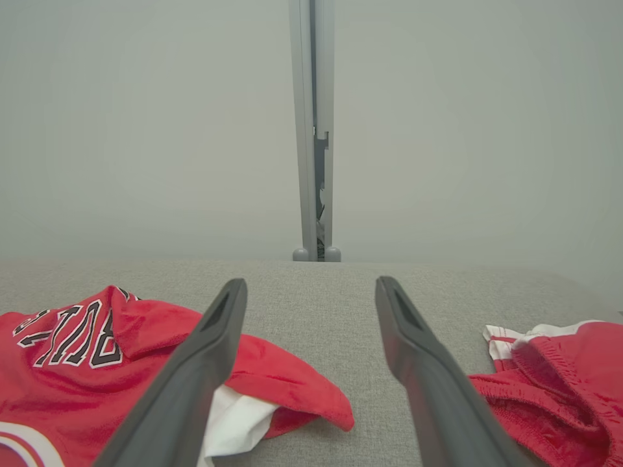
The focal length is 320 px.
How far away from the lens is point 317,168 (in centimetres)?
69.7

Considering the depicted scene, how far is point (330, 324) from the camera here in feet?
1.06

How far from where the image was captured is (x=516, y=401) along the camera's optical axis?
0.702 ft

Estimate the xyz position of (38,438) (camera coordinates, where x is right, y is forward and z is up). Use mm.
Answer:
(-188, 199, -140)

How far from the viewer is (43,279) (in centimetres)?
43.1

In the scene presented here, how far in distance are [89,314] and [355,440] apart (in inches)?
9.58

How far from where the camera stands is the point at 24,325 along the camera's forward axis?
277mm

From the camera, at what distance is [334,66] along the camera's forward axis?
60.8 centimetres

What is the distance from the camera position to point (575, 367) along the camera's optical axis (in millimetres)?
227

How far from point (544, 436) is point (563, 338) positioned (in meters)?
0.08

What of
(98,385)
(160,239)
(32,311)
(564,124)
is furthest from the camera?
(160,239)

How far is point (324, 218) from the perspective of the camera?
0.74 metres

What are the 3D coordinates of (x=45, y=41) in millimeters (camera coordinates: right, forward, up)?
(-506, 608, 367)

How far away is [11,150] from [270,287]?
73.3 centimetres

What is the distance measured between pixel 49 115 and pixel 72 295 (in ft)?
1.63

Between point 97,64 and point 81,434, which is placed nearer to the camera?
point 81,434

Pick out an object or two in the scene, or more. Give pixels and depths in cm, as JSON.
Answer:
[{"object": "jersey", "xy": [55, 364], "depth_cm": 23.7}]

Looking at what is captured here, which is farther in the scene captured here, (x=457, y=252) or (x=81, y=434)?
(x=457, y=252)
